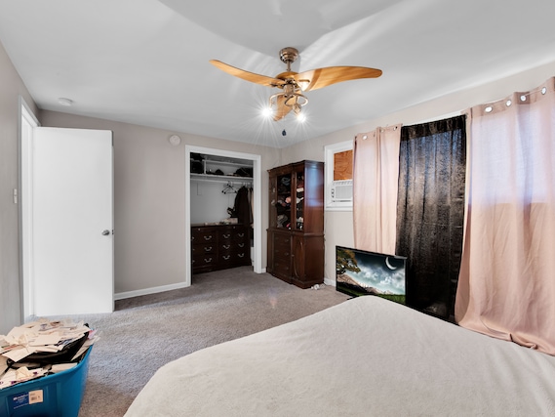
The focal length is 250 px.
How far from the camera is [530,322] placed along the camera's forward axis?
2023mm

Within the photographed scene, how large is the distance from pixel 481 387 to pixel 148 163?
3.89 m

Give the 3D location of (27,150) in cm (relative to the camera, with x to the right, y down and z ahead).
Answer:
(-269, -62, 263)

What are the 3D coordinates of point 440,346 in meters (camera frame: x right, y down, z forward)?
(0.81, 0.68, 1.27)

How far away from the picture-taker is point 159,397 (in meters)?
0.89

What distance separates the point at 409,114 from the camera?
293cm

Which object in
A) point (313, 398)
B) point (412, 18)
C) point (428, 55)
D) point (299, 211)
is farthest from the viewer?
point (299, 211)

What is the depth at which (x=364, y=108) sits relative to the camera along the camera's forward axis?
9.69 feet

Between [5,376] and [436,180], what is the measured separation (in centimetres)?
352

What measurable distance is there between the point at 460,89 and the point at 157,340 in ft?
12.4

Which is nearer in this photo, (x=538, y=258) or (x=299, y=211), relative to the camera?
(x=538, y=258)

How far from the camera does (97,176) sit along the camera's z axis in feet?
9.22

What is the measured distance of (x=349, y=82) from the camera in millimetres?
2327

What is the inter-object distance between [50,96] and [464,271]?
449cm

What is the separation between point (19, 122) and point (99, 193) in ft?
3.19

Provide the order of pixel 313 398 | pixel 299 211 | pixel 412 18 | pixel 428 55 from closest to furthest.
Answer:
pixel 313 398 → pixel 412 18 → pixel 428 55 → pixel 299 211

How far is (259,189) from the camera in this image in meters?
4.63

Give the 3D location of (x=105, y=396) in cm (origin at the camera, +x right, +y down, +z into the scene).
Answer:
(-115, 125, 164)

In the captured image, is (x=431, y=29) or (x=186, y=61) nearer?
(x=431, y=29)

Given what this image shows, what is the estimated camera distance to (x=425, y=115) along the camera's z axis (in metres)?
2.79

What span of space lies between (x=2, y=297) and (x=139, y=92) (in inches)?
79.2

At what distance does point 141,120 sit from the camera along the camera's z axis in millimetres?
3284

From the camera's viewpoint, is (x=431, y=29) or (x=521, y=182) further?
(x=521, y=182)
